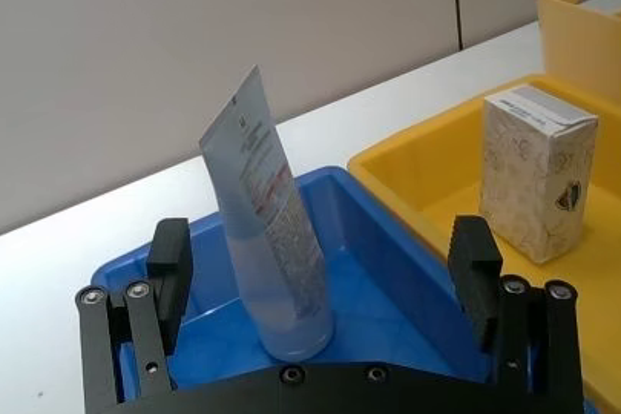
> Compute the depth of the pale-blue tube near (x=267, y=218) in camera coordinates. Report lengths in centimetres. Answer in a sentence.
The pale-blue tube near (x=267, y=218) lies at roughly 26.7 centimetres from the camera.
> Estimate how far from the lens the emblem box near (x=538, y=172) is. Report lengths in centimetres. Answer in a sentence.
The emblem box near (x=538, y=172) is at a depth of 34.4 centimetres.
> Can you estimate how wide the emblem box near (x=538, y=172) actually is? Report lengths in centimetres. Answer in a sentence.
The width across the emblem box near (x=538, y=172) works out to 6.4 centimetres.
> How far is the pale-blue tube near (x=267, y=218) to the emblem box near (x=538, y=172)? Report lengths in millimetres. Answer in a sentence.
The actual distance between the pale-blue tube near (x=267, y=218) and the emblem box near (x=538, y=172) is close to 171 millimetres.
